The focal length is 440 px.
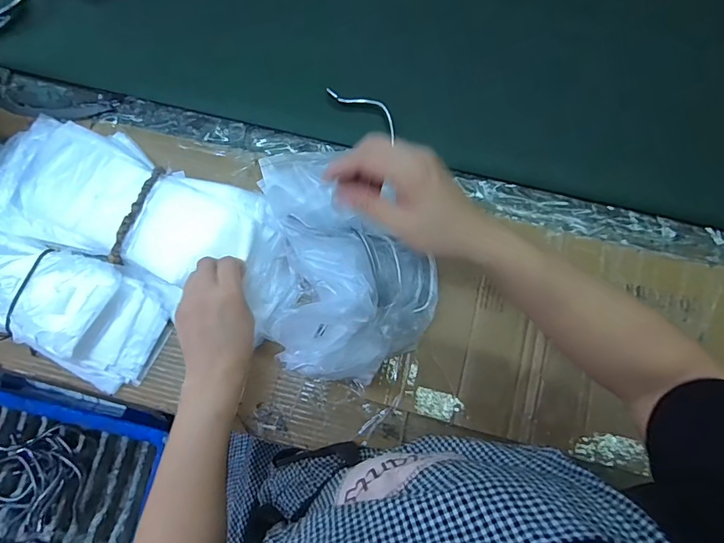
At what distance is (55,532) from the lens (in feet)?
2.039

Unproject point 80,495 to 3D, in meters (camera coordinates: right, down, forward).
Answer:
(-0.430, 0.341, 0.634)

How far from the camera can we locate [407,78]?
2.061ft

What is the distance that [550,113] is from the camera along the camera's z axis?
565 mm

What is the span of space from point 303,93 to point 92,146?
12.89 inches

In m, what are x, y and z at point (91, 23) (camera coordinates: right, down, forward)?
(-0.360, -0.329, 0.548)

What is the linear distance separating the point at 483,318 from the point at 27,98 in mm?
626

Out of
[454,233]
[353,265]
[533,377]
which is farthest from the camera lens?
[533,377]

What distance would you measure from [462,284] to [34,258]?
18.82 inches

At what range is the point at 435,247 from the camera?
0.350 meters

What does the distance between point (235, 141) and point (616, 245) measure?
46.3 cm

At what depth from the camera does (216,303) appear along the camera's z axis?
15.24 inches

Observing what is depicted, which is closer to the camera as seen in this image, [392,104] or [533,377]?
[533,377]

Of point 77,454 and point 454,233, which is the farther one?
point 77,454

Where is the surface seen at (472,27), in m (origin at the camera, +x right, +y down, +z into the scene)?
(0.142, -0.318, 0.577)

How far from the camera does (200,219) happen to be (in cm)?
46.4

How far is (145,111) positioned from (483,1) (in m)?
0.458

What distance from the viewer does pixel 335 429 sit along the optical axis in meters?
0.480

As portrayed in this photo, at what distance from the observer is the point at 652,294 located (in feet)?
1.663

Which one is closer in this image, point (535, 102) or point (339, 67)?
point (535, 102)

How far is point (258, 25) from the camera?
62.7cm

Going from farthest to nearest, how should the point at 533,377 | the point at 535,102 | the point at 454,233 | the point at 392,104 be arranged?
the point at 392,104 > the point at 535,102 > the point at 533,377 > the point at 454,233

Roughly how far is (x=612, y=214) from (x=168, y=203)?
1.657 ft
